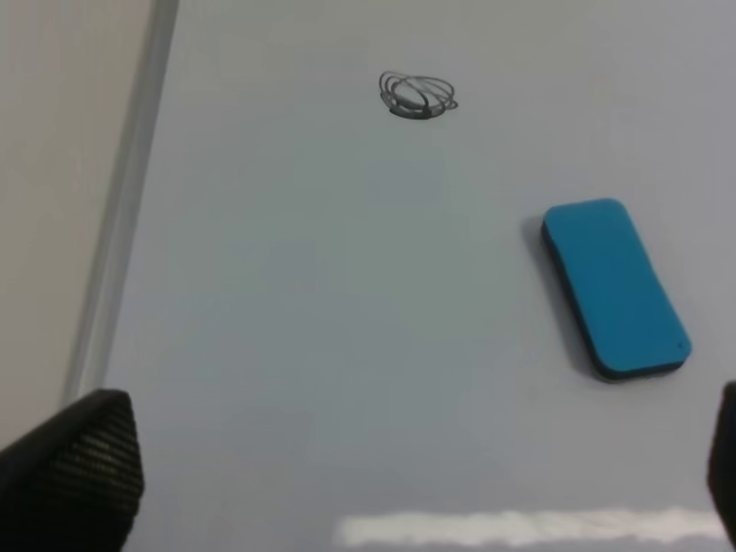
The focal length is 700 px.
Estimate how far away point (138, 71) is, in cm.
63.8
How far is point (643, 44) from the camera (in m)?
0.59
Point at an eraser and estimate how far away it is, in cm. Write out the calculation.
Pixel: (616, 288)
Edge pixels: (582, 202), (650, 375)
Apparent size = √((650 − 582)² + (375 − 202)²) = 186 px
Actual size ≈ 13.0 cm
Distance from the camera = focal length × actual size ÷ apparent size = 700 × 13.0 ÷ 186 = 48.9 cm
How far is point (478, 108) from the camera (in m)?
0.56
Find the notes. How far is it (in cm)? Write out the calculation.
Pixel: (418, 93)
Edge pixels: (380, 92), (457, 103)
Apparent size = √((457 − 380)² + (103 − 92)²) = 78 px
Actual size ≈ 6.4 cm
Distance from the camera = focal length × actual size ÷ apparent size = 700 × 6.4 ÷ 78 = 57.4 cm
